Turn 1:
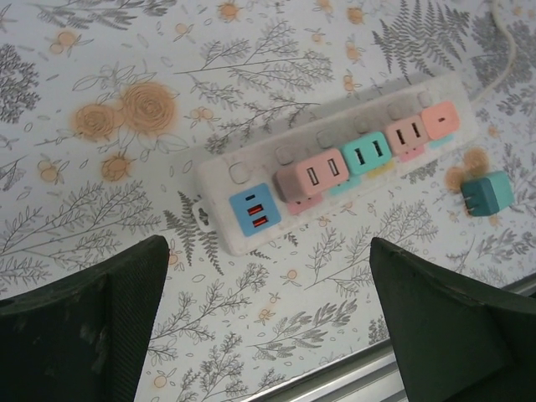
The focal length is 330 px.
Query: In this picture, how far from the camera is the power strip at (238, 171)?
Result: about 10.1 in
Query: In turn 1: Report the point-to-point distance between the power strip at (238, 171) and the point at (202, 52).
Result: about 4.7 in
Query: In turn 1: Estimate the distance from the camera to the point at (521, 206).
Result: about 15.9 in
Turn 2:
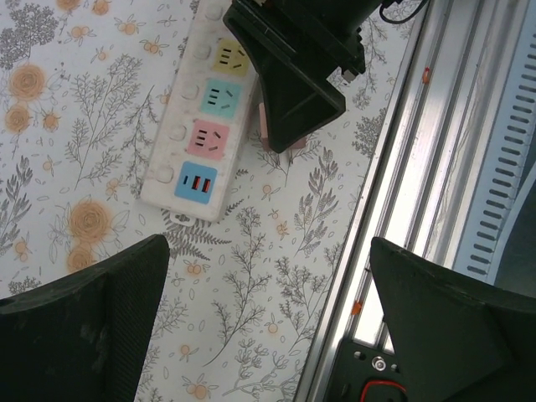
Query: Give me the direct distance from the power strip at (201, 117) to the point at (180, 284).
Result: about 6.5 in
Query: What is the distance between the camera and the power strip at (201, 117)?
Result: about 12.2 in
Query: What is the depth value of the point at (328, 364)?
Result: about 12.3 in
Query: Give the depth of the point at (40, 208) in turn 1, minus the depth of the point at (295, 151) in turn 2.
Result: -3.8 in
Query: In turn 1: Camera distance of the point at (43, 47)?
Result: about 9.7 in
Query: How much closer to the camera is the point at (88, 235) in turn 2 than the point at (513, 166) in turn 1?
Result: 2.7 in
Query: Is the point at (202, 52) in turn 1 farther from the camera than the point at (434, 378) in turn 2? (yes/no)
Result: yes
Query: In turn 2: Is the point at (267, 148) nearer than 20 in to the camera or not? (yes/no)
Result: yes
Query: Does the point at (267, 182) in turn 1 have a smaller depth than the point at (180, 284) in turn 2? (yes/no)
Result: yes
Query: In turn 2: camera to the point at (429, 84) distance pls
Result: about 13.1 in
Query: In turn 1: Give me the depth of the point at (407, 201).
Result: about 13.7 in
